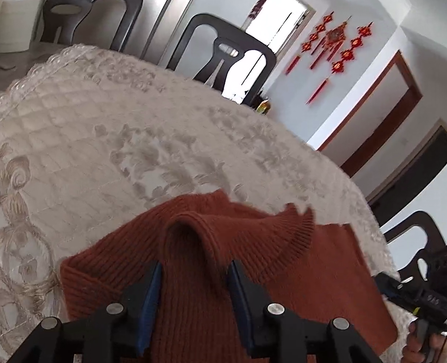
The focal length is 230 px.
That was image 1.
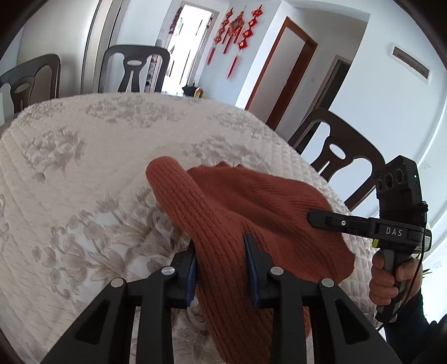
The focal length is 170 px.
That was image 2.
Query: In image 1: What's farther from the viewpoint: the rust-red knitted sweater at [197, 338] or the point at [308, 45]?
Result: The point at [308, 45]
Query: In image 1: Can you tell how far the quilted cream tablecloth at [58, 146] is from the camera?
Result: Roughly 0.149 m
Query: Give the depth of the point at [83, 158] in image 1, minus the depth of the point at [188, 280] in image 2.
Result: 0.081 m
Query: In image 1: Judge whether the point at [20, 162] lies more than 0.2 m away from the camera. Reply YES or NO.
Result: NO
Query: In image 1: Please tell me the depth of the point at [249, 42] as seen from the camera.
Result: Roughly 0.810 m
